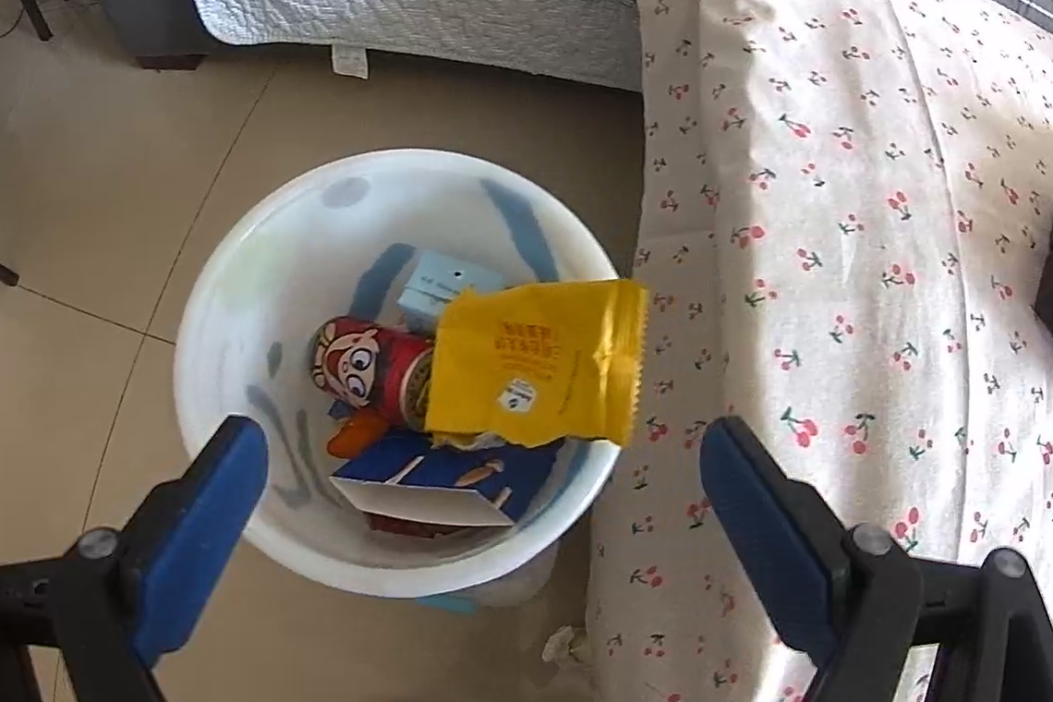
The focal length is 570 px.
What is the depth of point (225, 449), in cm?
8.9
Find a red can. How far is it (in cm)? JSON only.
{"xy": [369, 368], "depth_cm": 29.0}
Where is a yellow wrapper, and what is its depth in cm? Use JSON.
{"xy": [539, 363], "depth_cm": 21.6}
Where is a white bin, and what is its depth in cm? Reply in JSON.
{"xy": [211, 335], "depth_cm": 22.5}
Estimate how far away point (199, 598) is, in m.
0.07
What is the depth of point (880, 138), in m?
0.24
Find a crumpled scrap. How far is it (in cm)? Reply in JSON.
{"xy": [569, 645], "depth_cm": 38.4}
